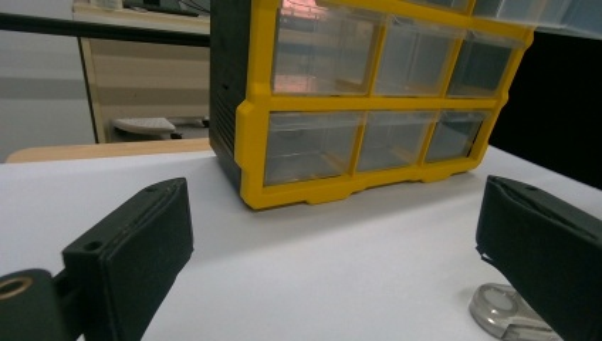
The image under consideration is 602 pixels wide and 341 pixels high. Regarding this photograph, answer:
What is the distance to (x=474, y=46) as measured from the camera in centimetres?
37.7

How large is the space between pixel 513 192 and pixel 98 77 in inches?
52.66

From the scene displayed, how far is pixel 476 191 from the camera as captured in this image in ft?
1.43

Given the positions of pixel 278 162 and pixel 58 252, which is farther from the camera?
pixel 278 162

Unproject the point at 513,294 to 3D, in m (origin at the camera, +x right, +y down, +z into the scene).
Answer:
(0.166, 0.097, 0.239)

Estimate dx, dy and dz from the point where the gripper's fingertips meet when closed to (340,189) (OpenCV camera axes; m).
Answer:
(0.035, 0.014, 0.240)

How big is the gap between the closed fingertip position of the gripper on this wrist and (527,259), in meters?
0.06

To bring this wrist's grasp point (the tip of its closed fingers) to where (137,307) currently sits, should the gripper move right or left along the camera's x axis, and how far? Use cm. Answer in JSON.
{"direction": "left", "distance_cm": 4.5}

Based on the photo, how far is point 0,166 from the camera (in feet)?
1.09

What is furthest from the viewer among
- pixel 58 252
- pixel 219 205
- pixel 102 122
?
pixel 102 122

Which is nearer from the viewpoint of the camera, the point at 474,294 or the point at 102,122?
the point at 474,294

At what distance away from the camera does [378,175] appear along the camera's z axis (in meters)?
0.39

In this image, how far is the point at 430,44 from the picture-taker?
1.118ft

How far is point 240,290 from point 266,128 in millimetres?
134

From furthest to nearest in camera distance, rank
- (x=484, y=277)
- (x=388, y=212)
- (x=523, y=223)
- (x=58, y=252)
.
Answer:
(x=388, y=212) > (x=484, y=277) > (x=58, y=252) > (x=523, y=223)

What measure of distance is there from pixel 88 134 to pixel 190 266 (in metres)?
1.17

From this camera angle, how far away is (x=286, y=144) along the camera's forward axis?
312 mm

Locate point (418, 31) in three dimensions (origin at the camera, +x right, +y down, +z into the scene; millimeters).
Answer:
(120, -142, 315)

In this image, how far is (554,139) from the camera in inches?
37.89

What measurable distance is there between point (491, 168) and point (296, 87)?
418mm

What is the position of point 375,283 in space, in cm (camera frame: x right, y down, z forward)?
(6.0, 9.2, 25.0)

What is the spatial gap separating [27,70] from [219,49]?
1050 millimetres

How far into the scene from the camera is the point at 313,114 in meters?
0.30

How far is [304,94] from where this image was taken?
0.948ft

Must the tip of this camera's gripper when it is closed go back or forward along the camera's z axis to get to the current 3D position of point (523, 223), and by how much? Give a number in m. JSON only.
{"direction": "back", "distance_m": 0.037}

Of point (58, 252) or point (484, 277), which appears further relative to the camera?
point (484, 277)

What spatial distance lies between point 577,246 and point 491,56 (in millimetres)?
422
